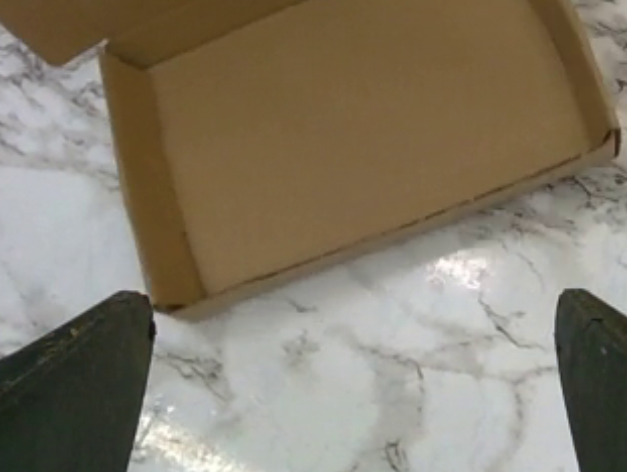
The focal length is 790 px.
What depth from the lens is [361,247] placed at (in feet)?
1.111

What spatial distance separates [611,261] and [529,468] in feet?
0.299

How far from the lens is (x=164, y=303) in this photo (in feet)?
1.113

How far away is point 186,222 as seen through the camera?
37.5 centimetres

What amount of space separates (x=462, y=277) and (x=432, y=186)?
0.042 m

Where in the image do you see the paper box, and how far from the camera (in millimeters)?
(357,99), 363 millimeters

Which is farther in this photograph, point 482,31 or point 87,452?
point 482,31

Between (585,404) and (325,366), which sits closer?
(585,404)

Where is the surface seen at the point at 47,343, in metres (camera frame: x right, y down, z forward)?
(-0.039, 0.016, 0.119)

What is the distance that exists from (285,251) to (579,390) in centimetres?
23.8

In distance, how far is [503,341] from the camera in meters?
0.327

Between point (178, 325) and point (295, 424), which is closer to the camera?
point (295, 424)

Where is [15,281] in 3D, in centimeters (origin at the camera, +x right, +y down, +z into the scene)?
(-14.4, 2.2, 39.8)

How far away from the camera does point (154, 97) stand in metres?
0.393

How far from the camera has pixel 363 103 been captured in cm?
36.2

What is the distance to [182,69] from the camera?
1.289 feet

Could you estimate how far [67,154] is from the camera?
40.4cm

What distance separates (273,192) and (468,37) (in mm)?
114
